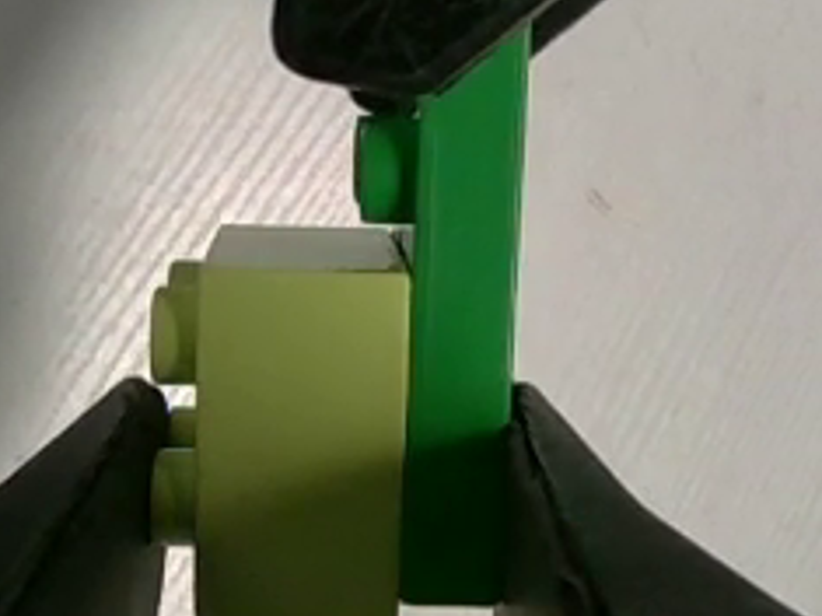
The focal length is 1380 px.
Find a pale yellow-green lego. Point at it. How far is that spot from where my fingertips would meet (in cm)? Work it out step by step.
Where the fingertips would meet: at (331, 414), depth ≈ 14.9 cm
Pale yellow-green lego: at (285, 330), depth ≈ 12.4 cm
Ahead = object depth - fingertip depth = 12.4 - 14.9 = -2.5 cm
Right of the fingertips ≈ -0.3 cm
Down from the fingertips ≈ -1.0 cm
Total distance = sqrt(ahead^2 + right^2 + down^2) = sqrt((-2.5)^2 + (-0.3)^2 + (-1.0)^2) = 2.7 cm
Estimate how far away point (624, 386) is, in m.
0.316
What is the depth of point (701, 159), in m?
0.321
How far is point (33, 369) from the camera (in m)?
0.271
